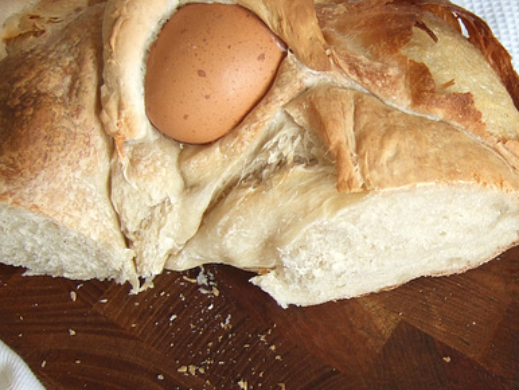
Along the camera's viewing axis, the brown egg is 36.9 cm out.
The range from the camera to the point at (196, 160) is 38.4 cm.
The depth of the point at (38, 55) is 38.8 cm.
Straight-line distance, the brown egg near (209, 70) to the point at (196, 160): 3.4 cm.
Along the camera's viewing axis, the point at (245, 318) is 42.9 cm out.
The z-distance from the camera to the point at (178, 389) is 41.1 cm.
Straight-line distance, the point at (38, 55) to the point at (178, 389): 13.4 cm.
